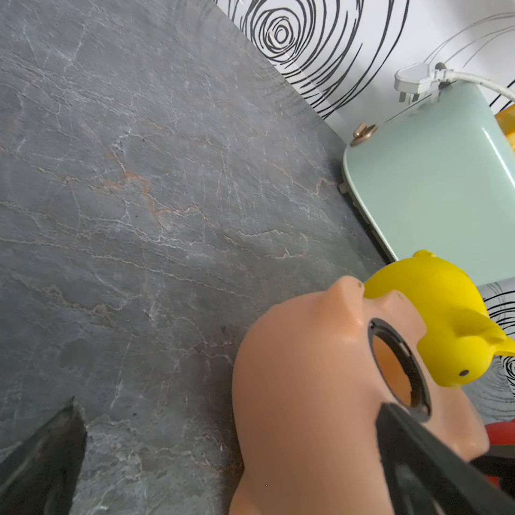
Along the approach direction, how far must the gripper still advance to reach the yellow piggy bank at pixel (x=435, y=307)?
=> The remaining forward travel before the fingers are even with the yellow piggy bank at pixel (x=435, y=307) is 15.0 cm.
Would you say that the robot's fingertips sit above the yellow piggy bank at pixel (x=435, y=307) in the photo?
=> No.
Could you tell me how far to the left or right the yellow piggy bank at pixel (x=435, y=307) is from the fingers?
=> The lateral move that lines the hand up with the yellow piggy bank at pixel (x=435, y=307) is 17.5 cm right.
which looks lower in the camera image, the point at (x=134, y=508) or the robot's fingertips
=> In the camera image, the point at (x=134, y=508) appears lower than the robot's fingertips.
